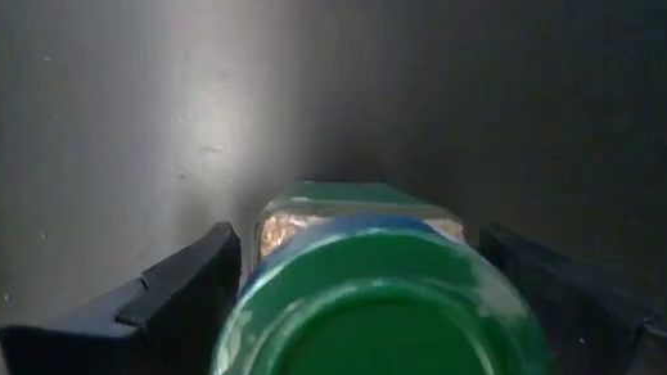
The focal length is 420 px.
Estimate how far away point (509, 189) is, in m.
0.150
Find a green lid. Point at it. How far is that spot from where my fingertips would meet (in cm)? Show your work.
Where the fingertips would meet: at (357, 247), depth: about 11.0 cm
Green lid: at (379, 315), depth: about 5.3 cm
Ahead = object depth - fingertip depth = 5.3 - 11.0 = -5.7 cm
Right of the fingertips: about -0.2 cm
Down from the fingertips: about -0.1 cm
Straight-line distance = sqrt(ahead^2 + right^2 + down^2) = sqrt((-5.7)^2 + (-0.2)^2 + (-0.1)^2) = 5.7 cm
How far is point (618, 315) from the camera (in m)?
0.061
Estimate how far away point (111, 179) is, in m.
0.144
